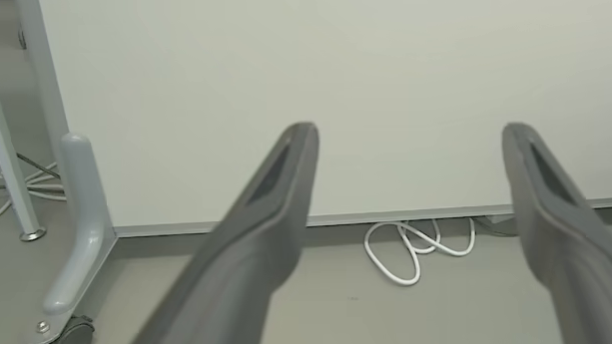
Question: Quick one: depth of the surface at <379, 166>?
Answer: 0.788 m

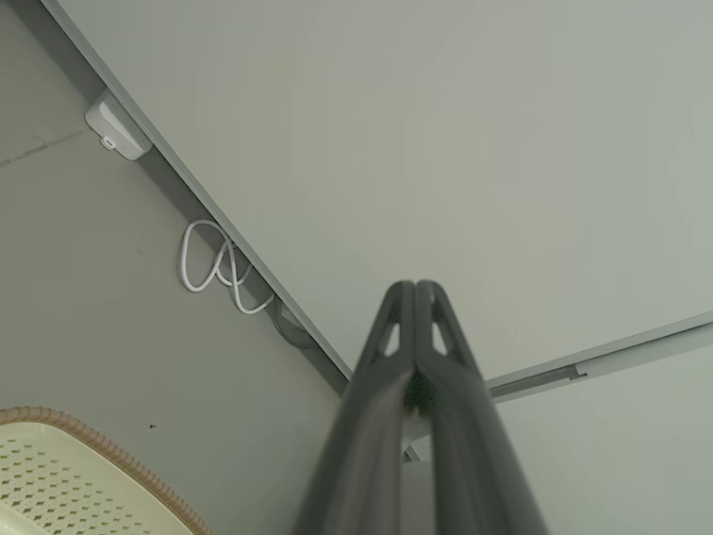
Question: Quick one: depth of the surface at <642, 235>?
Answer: 0.678 m

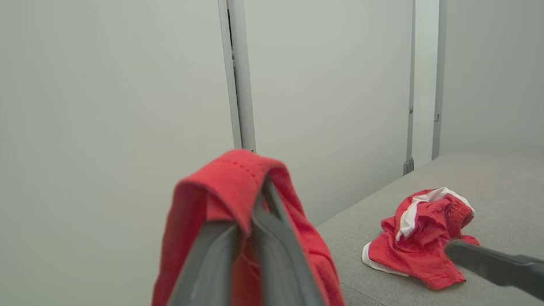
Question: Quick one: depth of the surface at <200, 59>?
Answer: 0.664 m

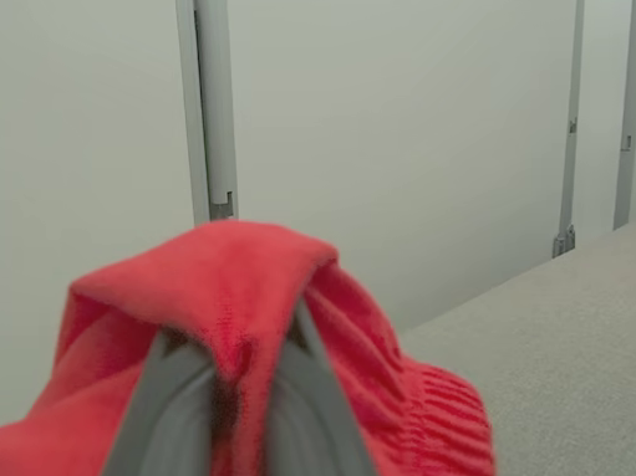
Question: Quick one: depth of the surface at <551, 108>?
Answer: 1.422 m

